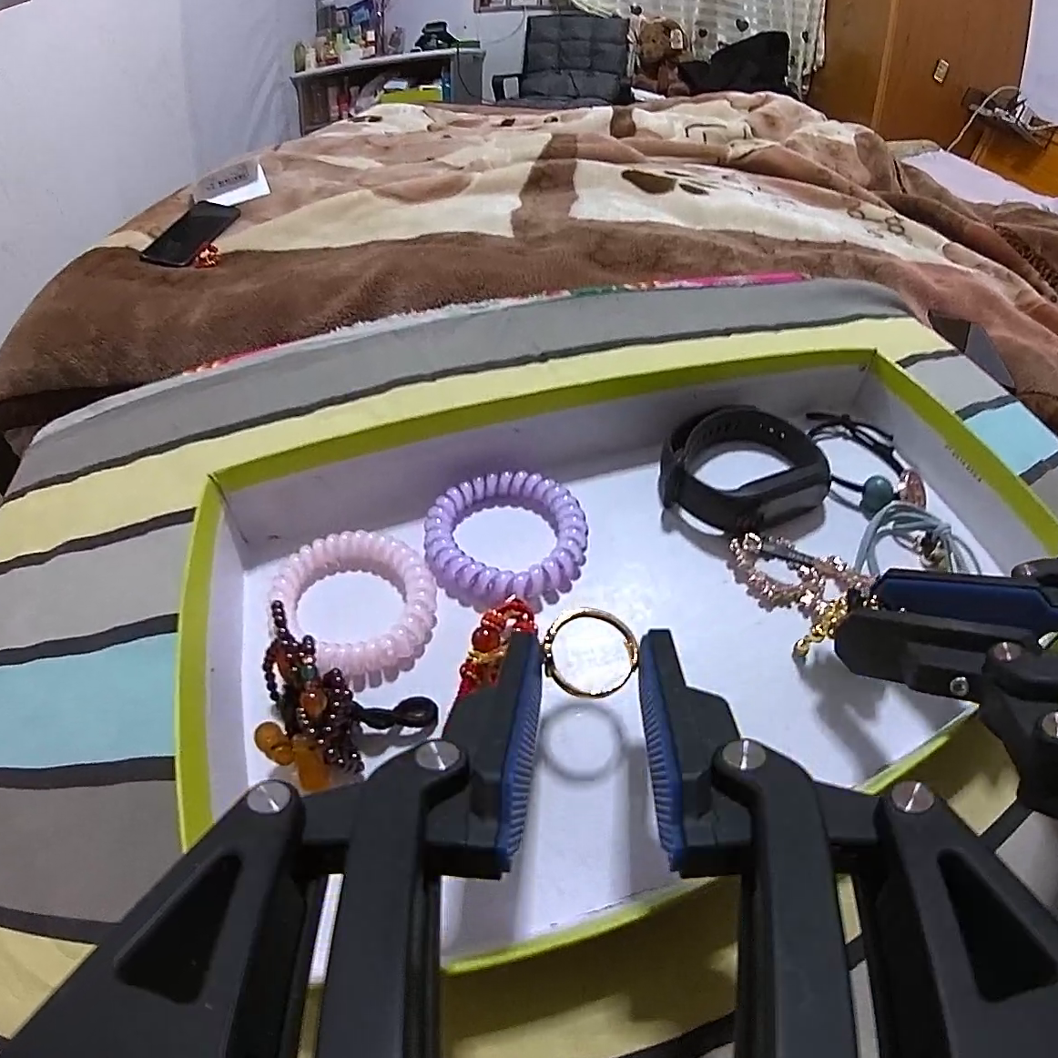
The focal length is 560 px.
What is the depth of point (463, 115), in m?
1.162
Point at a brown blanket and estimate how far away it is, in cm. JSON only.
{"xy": [404, 208], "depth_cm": 59.1}
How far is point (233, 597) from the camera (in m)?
0.150
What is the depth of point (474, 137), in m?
0.841
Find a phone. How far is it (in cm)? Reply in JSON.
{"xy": [197, 228], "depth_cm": 53.2}
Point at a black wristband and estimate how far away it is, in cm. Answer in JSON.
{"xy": [794, 492], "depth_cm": 17.9}
